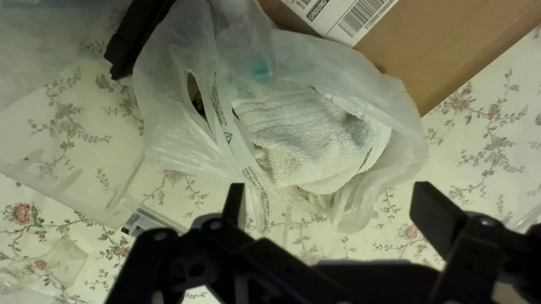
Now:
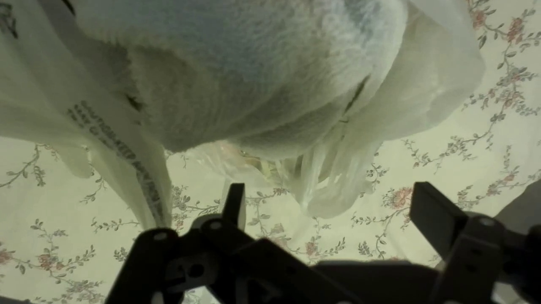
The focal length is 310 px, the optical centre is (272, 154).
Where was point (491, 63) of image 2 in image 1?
[477, 134]
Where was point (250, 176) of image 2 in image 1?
[301, 204]
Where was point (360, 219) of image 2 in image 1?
[379, 246]
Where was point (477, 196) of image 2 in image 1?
hidden
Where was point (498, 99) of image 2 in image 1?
[486, 159]
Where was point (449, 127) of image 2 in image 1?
[448, 178]
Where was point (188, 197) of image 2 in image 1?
[252, 218]
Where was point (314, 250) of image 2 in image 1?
hidden
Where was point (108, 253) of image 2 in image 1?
hidden
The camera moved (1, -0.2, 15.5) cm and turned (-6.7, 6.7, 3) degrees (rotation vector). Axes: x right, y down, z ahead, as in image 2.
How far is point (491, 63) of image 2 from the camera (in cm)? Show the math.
Match in image 1: (477, 134)
Lens distortion: small
With the camera's turn undone = (477, 134) rotated by (6.7, -6.7, -3) degrees = (429, 90)
Disparity in x = 429 - 491 = -62 px
Pixels from centre = 429 - 272 = 157 px
Depth = (focal length * move right - pixels from centre * move ahead) / disparity = (310 * 1 - 157 * 15.5) / (-62) = (310 - 2433.5) / (-62) = -2123.5 / (-62) = 34.2 cm
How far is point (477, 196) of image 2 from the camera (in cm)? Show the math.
Match in image 1: hidden, so can't triangulate
Estimated depth ≈ 43.2 cm
